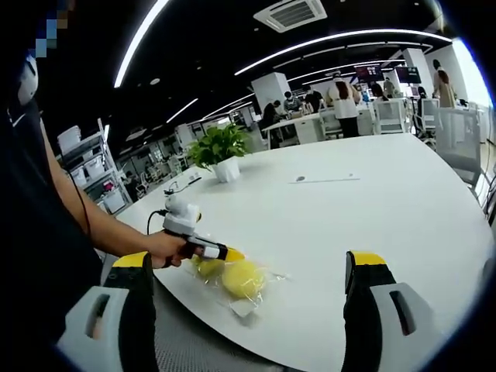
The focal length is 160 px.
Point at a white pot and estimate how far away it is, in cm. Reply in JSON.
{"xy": [226, 170], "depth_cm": 91.7}
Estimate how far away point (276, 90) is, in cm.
517.5
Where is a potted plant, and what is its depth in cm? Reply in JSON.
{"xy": [215, 151], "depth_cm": 80.5}
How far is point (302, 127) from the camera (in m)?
3.025
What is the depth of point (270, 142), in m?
4.065
